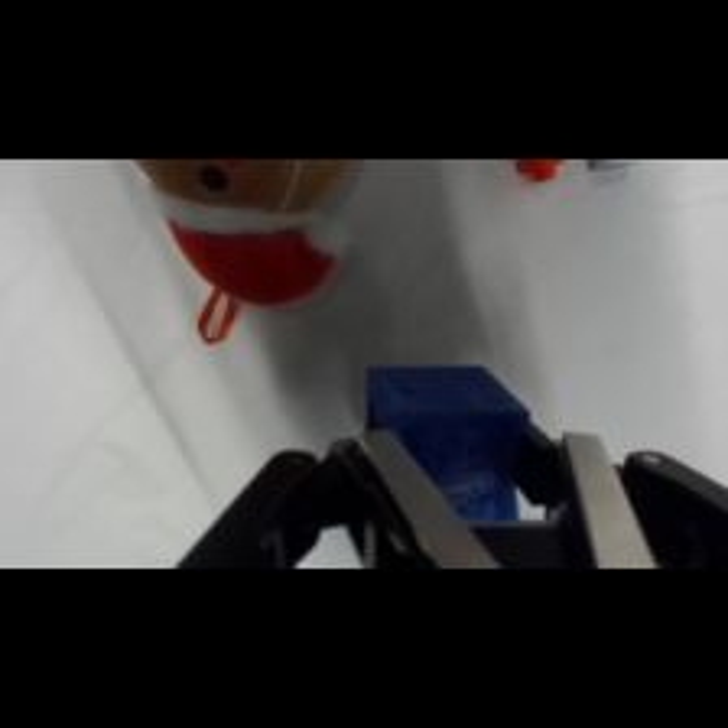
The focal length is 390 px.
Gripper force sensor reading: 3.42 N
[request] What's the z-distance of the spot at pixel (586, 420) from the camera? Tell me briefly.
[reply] Maybe 22.5 cm.
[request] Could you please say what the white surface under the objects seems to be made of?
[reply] Fabric or cloth
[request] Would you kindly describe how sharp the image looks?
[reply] Somewhat blurry
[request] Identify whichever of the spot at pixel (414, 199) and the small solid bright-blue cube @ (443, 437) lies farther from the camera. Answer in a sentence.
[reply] I'd go with the spot at pixel (414, 199).
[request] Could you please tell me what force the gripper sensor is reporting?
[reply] 3.42 N
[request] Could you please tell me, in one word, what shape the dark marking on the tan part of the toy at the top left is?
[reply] Round
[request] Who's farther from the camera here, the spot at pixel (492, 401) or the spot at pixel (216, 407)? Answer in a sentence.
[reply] The spot at pixel (216, 407) lies farther out.
